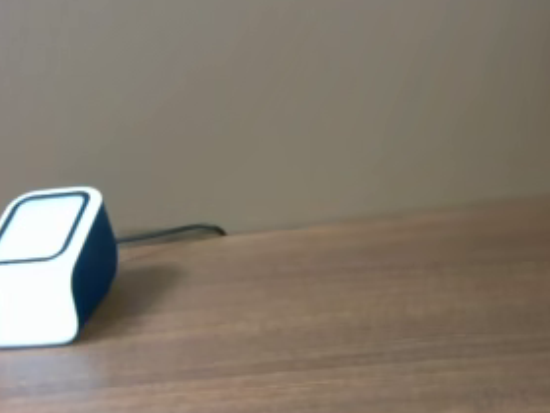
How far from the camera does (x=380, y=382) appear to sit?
0.393 m

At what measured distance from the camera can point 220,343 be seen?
0.467 meters

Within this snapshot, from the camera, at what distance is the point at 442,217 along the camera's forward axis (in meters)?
0.603

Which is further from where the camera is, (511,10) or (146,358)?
(511,10)

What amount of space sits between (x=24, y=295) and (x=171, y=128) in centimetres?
20.9

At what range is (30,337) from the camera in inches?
19.98

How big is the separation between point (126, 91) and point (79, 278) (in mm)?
191

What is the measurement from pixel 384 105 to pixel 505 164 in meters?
0.133

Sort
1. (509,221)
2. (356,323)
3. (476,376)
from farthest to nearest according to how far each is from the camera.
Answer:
(509,221), (356,323), (476,376)

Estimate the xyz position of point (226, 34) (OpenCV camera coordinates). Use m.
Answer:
(-0.041, -0.152, 0.579)

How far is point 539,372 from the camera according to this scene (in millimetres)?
373

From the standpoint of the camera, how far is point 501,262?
0.506 m

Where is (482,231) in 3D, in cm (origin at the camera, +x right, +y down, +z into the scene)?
(18.8, 2.2, 56.2)

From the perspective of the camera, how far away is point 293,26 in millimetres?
571

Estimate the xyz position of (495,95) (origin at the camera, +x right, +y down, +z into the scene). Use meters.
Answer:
(0.205, -0.102, 0.576)

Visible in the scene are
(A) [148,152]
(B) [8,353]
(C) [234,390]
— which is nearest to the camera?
(C) [234,390]

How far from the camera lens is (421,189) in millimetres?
620

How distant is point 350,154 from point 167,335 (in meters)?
0.245

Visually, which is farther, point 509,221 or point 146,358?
point 509,221

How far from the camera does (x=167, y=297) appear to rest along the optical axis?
0.547 meters

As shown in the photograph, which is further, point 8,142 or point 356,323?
point 8,142

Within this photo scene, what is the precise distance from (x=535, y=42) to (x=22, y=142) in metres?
0.488

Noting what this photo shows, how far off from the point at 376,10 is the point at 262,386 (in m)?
0.337
